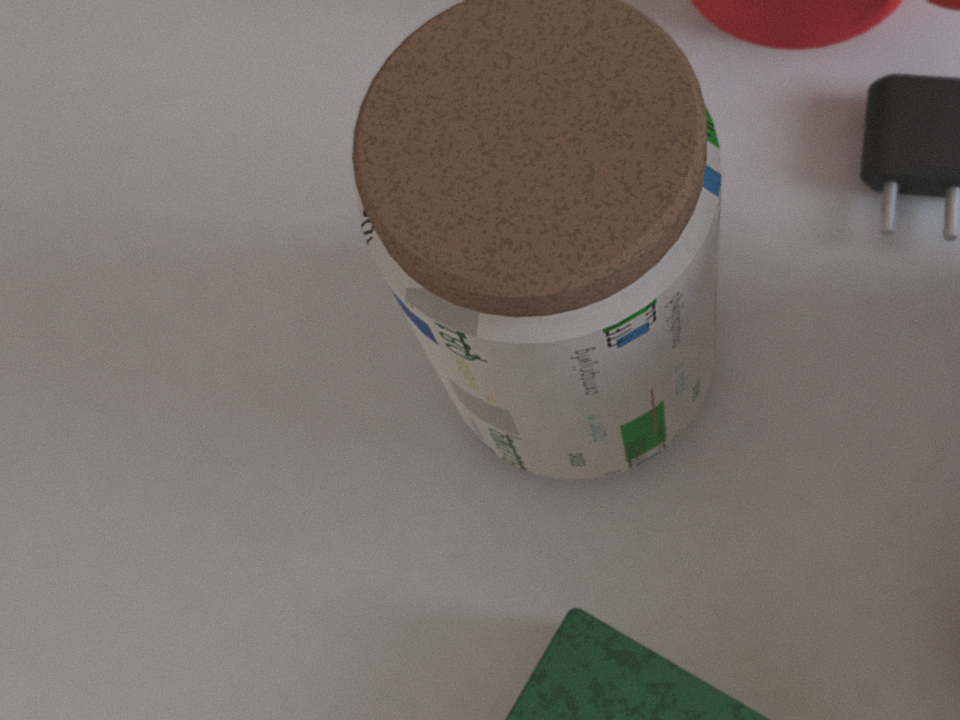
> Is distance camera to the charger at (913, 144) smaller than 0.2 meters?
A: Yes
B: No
B
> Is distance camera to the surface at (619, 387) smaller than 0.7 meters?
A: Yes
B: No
A
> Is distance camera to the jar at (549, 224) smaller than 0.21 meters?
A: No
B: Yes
A
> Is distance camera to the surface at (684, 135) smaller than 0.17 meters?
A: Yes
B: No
B
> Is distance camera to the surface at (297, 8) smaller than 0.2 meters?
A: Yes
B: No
B
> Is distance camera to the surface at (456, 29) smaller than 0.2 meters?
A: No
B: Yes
A
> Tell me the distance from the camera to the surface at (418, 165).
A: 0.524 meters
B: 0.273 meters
B
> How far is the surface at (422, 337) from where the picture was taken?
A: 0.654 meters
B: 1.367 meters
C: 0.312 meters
C
